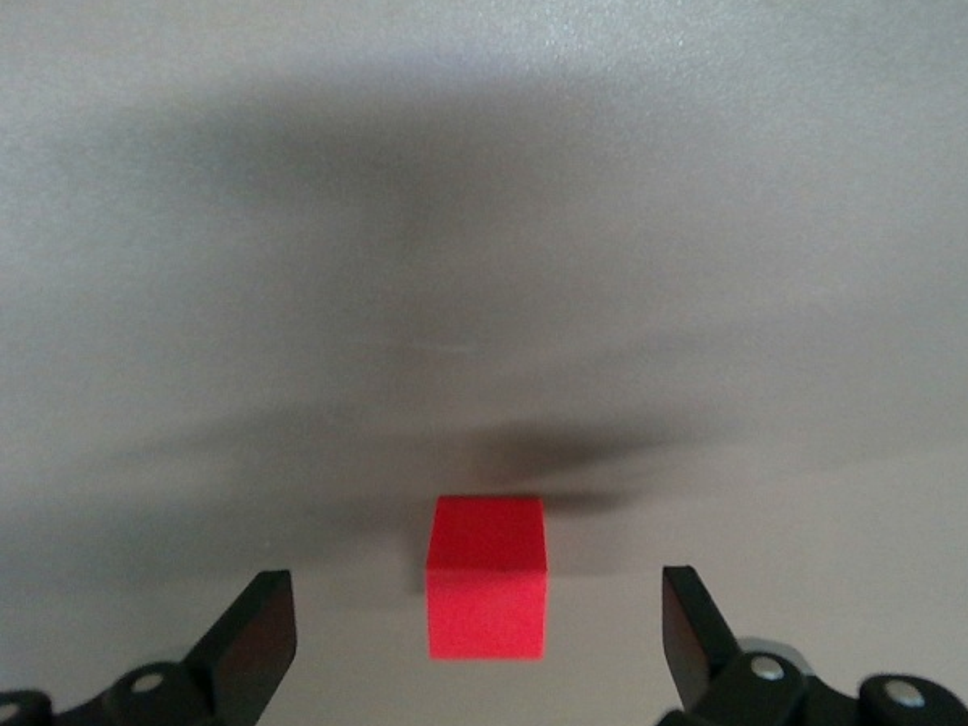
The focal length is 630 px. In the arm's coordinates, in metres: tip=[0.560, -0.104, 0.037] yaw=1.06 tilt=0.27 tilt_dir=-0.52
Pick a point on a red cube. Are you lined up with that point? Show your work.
Red cube: pixel (487, 597)
Spot straight below the gripper: (486, 485)
Gap right in the image ≈ 0.002 m
Gap up in the image ≈ -0.015 m
Image right, in the arm's axes = (cos(yaw), sin(yaw)) = (cos(1.06), sin(1.06)) = (0.489, 0.872)
Image up, in the arm's axes = (-sin(yaw), cos(yaw)) = (-0.872, 0.489)
Move = gap right × image right + gap up × image up = 0.002 × (0.489, 0.872) + (-0.015) × (-0.872, 0.489) = (0.014, -0.006) m
New position = tip + move = (0.560, -0.104) + (0.014, -0.006) = (0.574, -0.110) m
Length of the move = √(0.014² + (-0.006)²) = 0.015 m
Lined up (within 0.02 m)? 0.015 < 0.02, so yes
